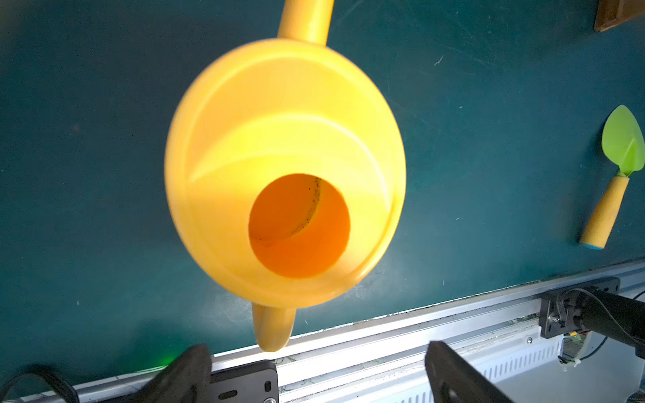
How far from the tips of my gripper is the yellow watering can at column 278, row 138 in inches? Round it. The fingertips are 3 in from the yellow watering can at column 278, row 138.
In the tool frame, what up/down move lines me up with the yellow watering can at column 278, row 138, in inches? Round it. For the arm to point straight at the yellow watering can at column 278, row 138, its up/down shift in gripper coordinates is 3 in up.
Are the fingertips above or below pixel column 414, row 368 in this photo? The fingertips appear above pixel column 414, row 368 in the photo.
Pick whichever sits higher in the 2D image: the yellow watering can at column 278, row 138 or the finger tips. In the 2D image, the yellow watering can at column 278, row 138 appears higher than the finger tips.
